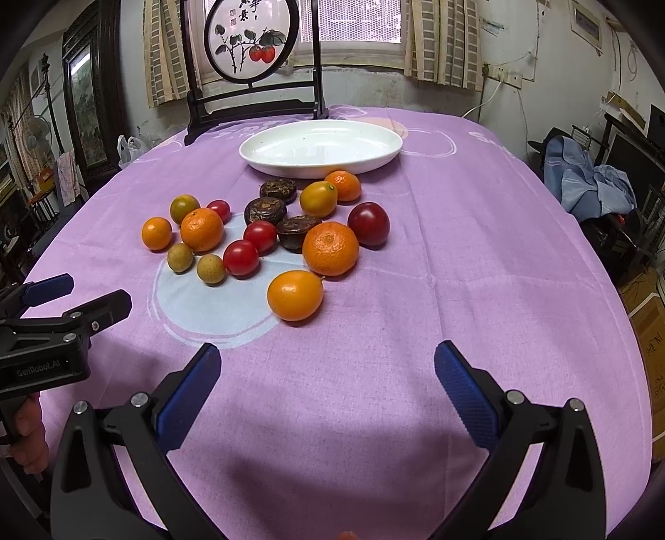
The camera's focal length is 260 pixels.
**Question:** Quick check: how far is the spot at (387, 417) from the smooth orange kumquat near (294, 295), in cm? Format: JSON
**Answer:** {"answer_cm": 9.7}

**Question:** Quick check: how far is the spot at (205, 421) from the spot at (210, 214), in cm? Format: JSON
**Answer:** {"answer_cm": 18.7}

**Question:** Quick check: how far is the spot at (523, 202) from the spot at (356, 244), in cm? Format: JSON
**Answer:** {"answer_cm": 28.4}

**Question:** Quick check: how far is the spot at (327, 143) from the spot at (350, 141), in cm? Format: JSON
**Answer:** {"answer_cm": 4.2}

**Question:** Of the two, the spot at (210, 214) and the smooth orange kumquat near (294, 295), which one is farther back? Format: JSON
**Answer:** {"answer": "spot at (210, 214)"}

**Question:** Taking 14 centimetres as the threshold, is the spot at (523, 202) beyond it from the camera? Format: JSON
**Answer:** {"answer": true}

